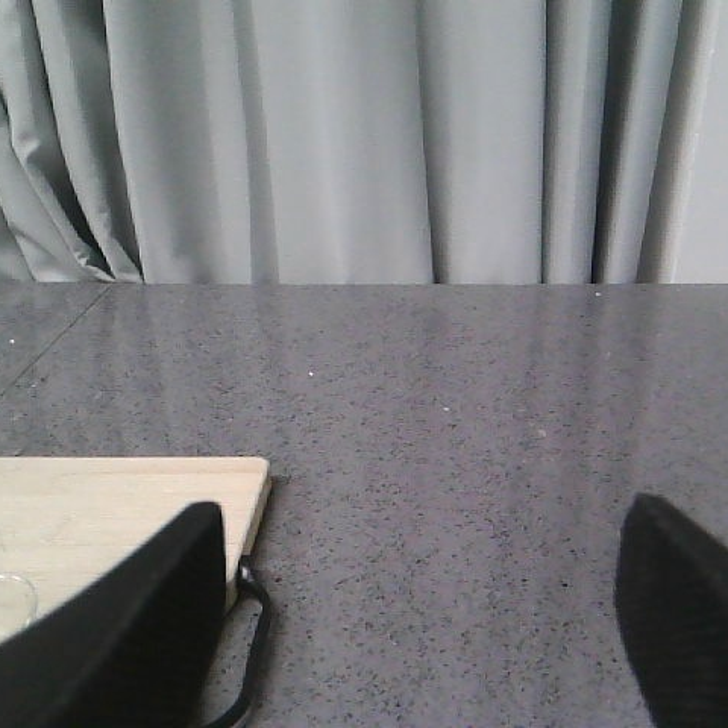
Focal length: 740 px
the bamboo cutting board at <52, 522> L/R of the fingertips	left
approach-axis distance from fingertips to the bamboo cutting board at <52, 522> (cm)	24.4
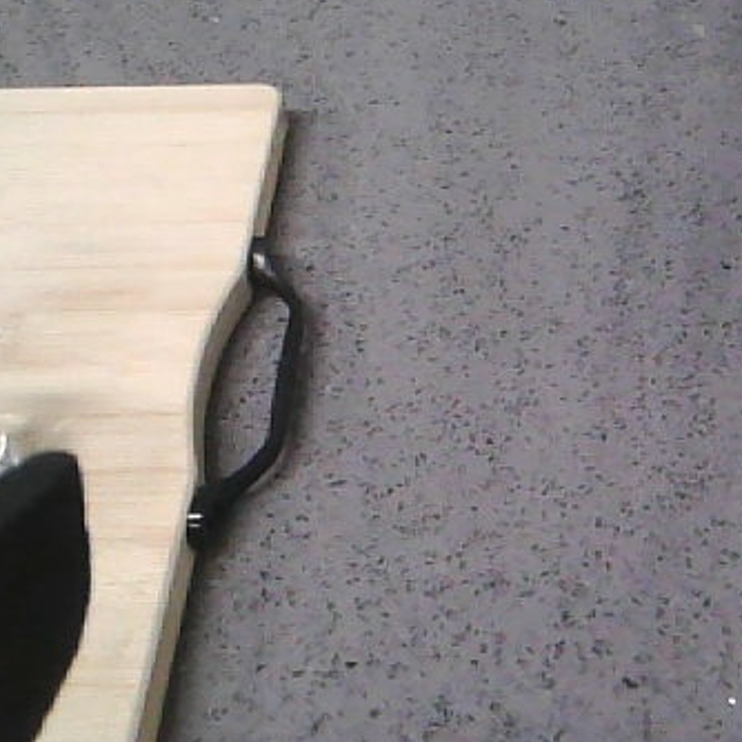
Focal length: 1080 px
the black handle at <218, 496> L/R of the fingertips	left
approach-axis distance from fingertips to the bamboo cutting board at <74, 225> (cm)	25.8
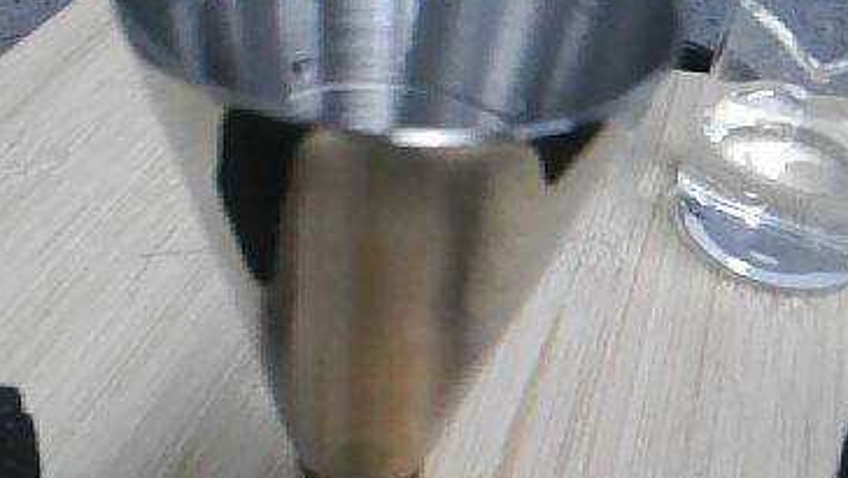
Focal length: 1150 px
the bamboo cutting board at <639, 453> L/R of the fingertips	right
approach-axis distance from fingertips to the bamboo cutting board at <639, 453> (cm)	7.5
